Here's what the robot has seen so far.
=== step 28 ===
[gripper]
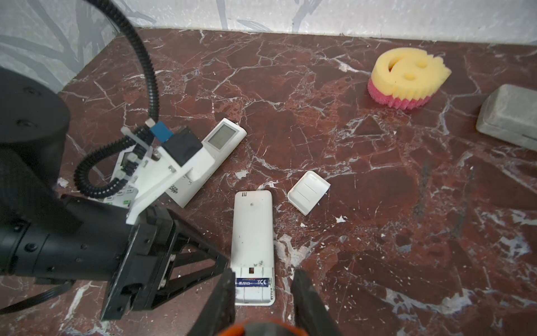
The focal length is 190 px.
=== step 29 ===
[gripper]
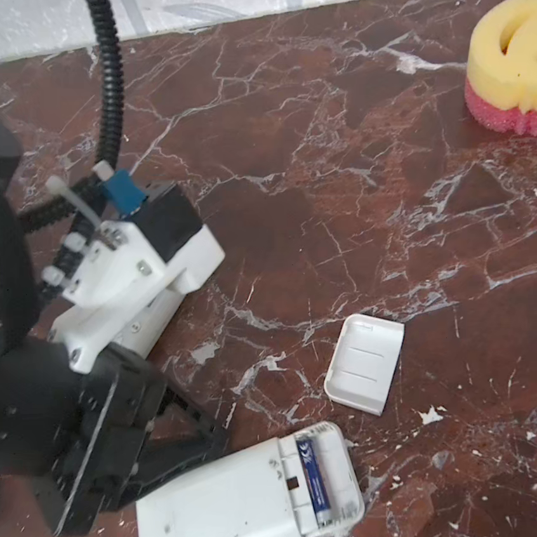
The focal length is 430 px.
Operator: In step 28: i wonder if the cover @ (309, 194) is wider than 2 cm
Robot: yes
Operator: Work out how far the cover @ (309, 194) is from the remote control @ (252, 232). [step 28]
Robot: ~9.3 cm
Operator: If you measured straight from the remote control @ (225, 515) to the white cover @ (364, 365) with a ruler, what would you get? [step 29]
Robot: ~11.5 cm
